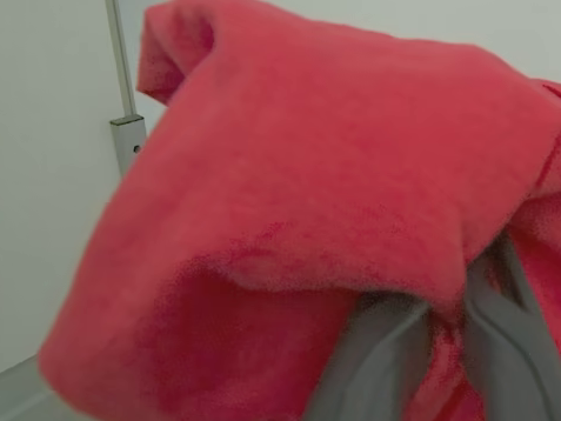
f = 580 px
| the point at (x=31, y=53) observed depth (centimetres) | 75 |
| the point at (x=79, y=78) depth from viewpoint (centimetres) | 79 |
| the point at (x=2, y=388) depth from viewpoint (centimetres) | 88 |
